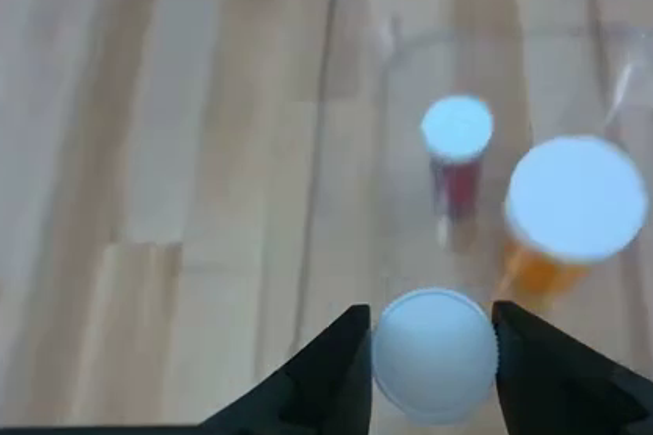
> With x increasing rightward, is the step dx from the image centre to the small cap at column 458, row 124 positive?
yes
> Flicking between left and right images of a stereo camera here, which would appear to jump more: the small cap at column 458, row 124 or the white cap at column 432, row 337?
the white cap
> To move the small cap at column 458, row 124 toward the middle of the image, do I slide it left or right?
left
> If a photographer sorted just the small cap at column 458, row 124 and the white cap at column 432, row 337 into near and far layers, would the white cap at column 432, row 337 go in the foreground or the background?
the foreground
